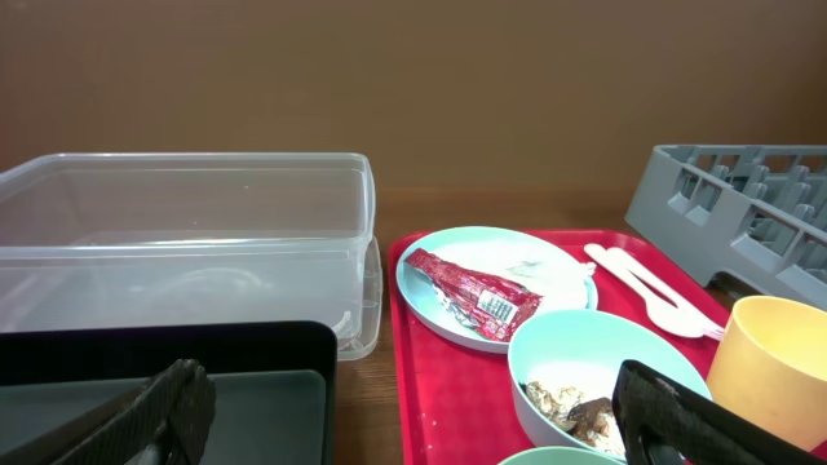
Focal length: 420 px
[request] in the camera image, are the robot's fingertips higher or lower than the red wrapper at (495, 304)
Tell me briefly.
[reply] In the camera image, the robot's fingertips appear lower than the red wrapper at (495, 304).
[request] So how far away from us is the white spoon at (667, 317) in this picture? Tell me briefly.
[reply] Approximately 370 mm.
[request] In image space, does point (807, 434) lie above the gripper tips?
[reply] No.
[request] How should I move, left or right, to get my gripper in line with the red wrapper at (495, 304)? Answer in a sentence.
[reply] For the red wrapper at (495, 304), it's right.
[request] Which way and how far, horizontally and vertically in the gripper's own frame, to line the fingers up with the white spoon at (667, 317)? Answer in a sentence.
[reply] It's 226 mm right and 158 mm down in the gripper's frame.
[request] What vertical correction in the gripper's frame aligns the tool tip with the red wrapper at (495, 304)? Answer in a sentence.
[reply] Go 135 mm down.
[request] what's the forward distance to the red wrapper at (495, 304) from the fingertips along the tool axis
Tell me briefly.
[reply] The red wrapper at (495, 304): 217 mm.
